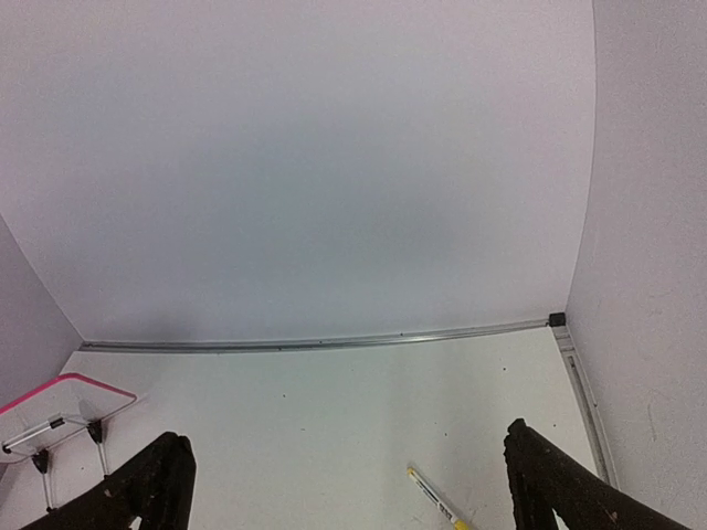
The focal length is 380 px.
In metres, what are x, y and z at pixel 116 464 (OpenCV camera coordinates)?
(-0.406, 0.353, 0.528)

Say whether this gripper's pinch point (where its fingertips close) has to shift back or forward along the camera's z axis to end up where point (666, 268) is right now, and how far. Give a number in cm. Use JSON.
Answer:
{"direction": "forward", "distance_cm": 21.0}

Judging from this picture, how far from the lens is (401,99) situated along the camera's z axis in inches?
17.35

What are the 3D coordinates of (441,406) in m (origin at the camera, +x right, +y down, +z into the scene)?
(0.143, 0.212, 0.532)

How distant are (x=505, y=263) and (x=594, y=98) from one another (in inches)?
11.41

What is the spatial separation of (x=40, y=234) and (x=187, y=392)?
0.48 metres

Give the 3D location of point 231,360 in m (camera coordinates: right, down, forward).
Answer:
(-0.221, 0.184, 0.699)

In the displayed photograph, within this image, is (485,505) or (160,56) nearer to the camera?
(485,505)

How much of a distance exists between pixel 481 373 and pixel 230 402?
424mm

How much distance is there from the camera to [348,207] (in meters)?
0.54

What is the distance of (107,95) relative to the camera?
0.46 meters

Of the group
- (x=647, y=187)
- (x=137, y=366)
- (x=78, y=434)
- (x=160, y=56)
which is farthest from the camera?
(x=137, y=366)

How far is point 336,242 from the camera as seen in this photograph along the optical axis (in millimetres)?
583

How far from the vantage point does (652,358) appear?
1.084 ft

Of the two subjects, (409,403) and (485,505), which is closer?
(485,505)

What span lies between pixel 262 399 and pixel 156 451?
1.874ft

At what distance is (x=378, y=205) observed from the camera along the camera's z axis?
537 mm

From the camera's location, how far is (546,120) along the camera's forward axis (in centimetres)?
43.0

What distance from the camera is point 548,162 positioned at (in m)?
0.47

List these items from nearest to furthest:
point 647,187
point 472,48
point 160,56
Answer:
point 647,187
point 472,48
point 160,56

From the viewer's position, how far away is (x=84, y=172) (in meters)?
0.54

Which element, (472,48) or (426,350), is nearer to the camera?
(472,48)

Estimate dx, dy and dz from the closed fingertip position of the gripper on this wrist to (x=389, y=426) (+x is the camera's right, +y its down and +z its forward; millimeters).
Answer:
(62, 186, 430)

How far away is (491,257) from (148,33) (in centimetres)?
60.3

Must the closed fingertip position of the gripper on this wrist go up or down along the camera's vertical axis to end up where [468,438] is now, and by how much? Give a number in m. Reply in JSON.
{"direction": "down", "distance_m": 0.192}

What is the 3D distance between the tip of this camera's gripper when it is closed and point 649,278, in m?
0.43

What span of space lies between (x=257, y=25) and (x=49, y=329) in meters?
0.86
